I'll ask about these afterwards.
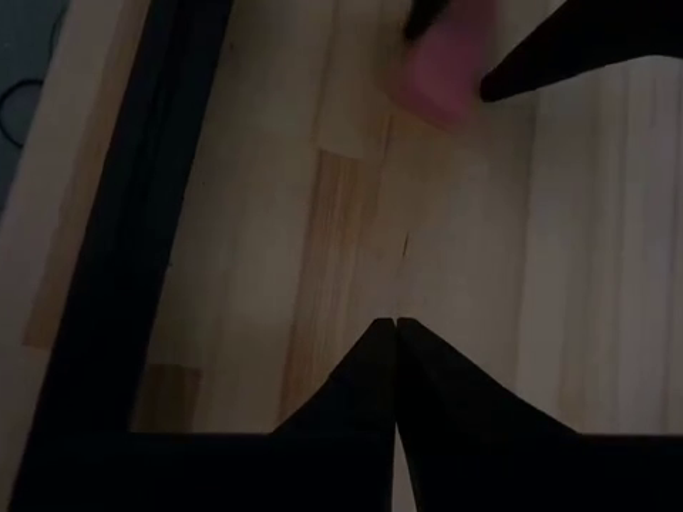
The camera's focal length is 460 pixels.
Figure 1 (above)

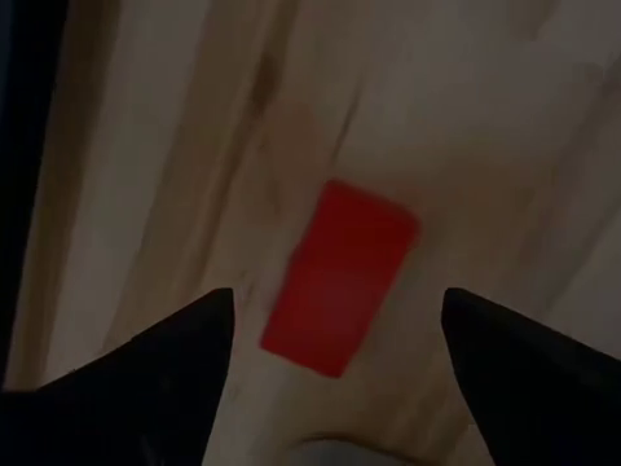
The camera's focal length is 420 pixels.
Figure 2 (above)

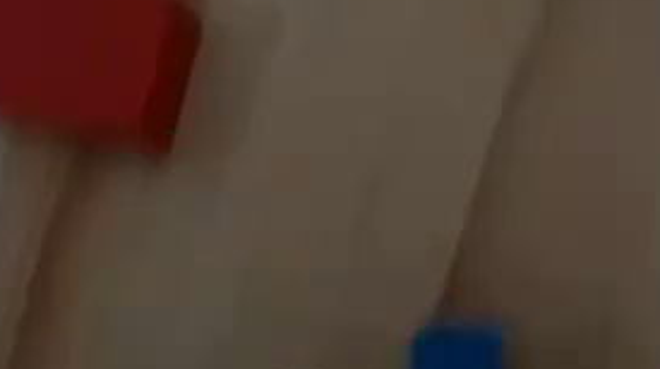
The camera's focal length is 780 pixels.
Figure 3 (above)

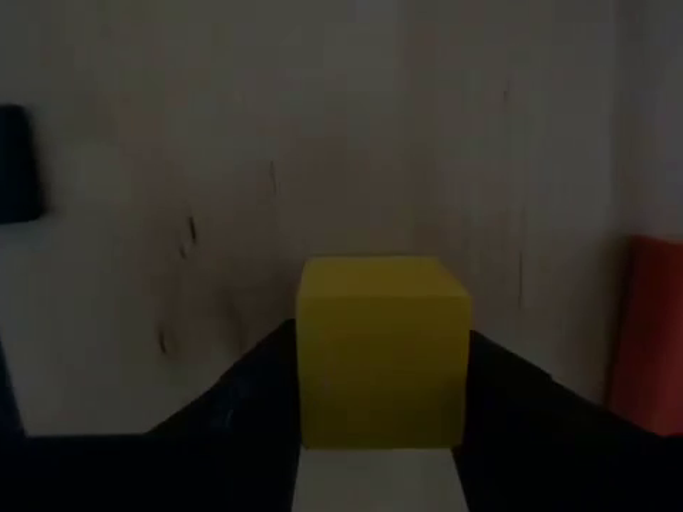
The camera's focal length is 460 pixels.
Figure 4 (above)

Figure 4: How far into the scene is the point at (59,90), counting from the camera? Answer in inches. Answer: 3.9
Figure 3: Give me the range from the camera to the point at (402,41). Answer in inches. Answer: 6.2
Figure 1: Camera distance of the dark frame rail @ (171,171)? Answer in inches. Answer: 5.1
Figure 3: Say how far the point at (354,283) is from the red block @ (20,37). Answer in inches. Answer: 3.0
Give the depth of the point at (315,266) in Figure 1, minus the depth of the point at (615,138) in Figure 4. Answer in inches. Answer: 2.0
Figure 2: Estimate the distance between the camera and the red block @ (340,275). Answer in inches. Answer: 5.2
